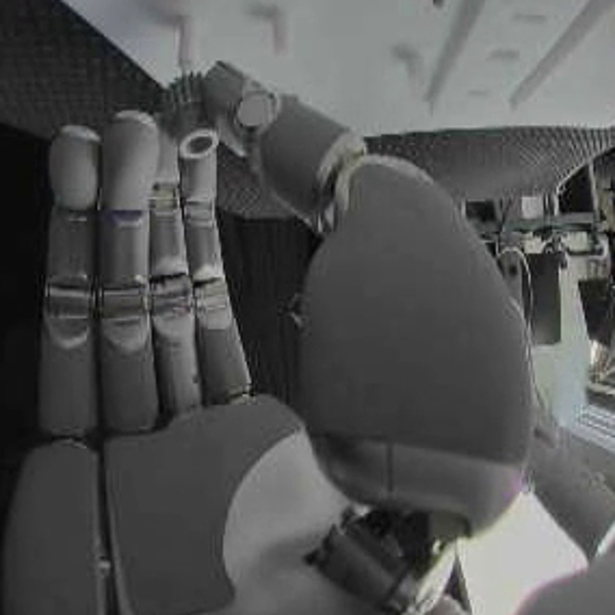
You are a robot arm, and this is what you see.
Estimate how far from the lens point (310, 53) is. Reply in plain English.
The depth of point (310, 53) is 12.3 centimeters.
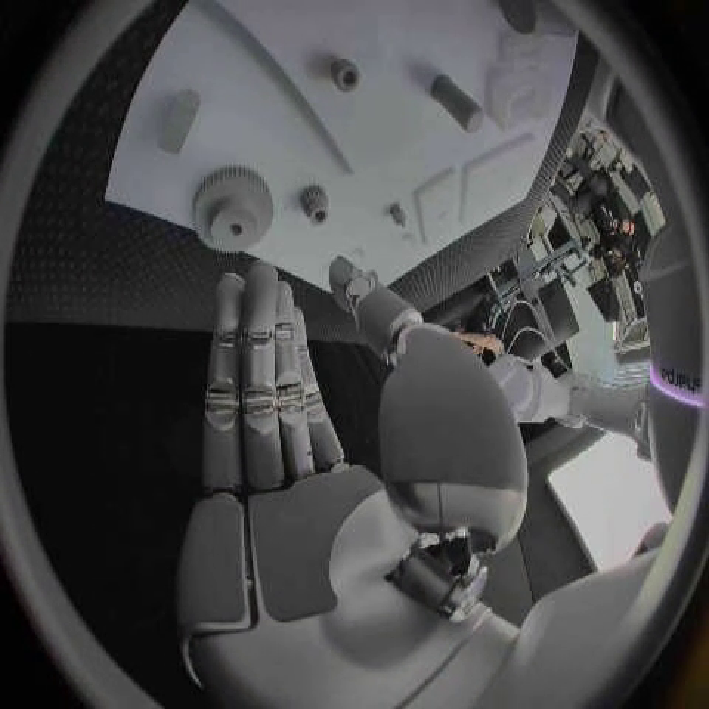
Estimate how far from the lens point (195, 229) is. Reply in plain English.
The depth of point (195, 229) is 11.9 centimeters.
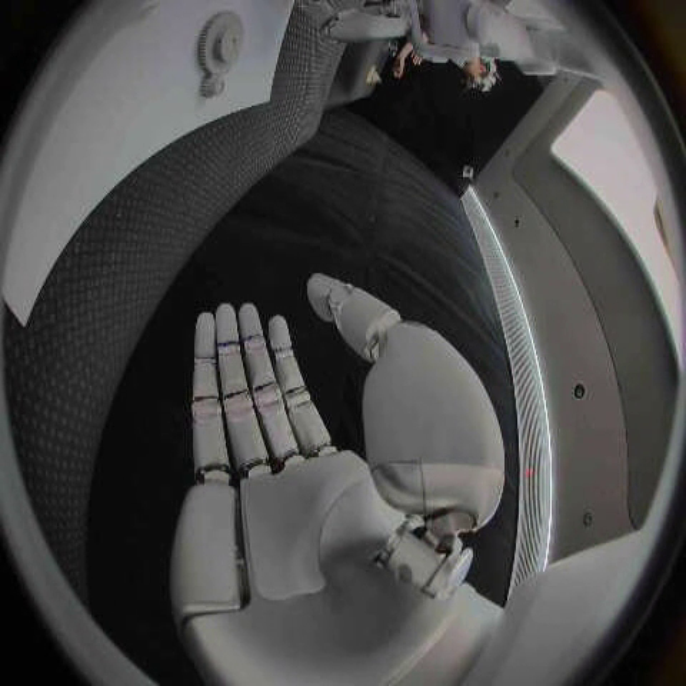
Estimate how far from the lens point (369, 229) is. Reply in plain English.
The depth of point (369, 229) is 105.0 centimeters.
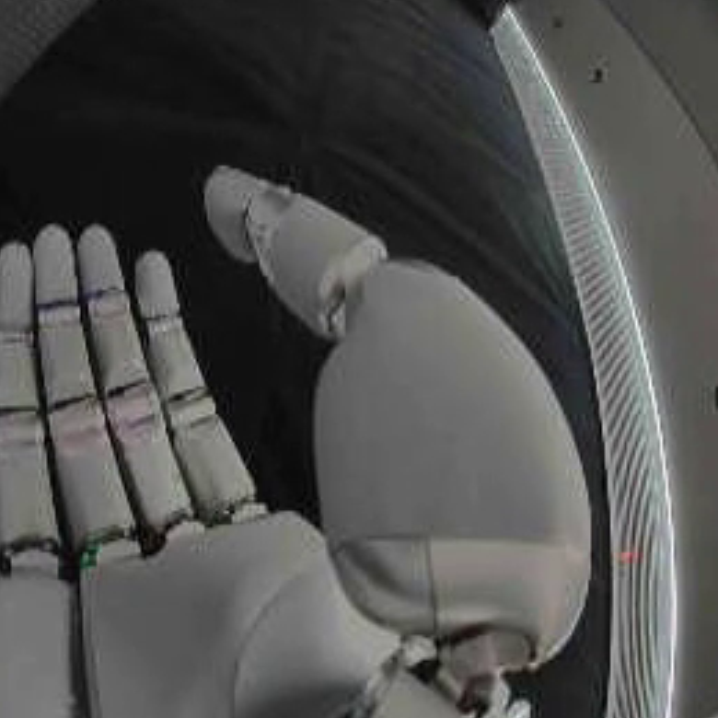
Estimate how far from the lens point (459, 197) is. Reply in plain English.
The depth of point (459, 197) is 129.9 centimeters.
